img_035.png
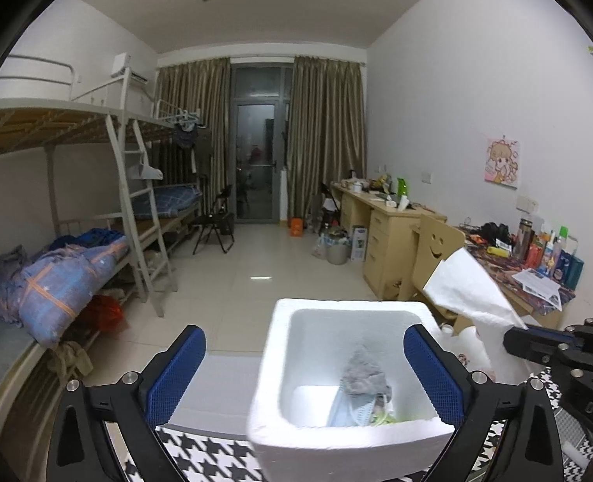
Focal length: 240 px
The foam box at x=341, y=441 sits 11 centimetres from the camera.
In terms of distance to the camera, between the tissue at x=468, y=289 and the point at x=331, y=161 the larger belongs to the point at x=331, y=161.
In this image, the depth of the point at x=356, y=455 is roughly 11 centimetres.
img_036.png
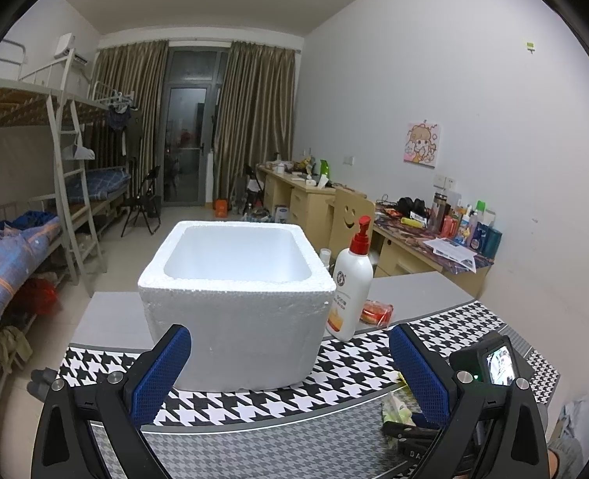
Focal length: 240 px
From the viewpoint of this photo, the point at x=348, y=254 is 34 centimetres away.
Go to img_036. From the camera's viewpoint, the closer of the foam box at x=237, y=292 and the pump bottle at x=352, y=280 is the foam box.
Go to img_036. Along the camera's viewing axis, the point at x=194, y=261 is 32 centimetres out.
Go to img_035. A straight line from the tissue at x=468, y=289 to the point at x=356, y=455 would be 13 centimetres long.
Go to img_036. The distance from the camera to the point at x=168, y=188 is 341 centimetres.
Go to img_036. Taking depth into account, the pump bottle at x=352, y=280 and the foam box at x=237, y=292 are 19 centimetres apart.
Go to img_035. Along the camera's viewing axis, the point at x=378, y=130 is 294 centimetres out.
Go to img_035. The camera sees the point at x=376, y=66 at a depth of 271 centimetres.
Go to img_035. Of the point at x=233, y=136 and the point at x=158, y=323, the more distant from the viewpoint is the point at x=233, y=136.
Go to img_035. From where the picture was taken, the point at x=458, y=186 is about 153 centimetres away.
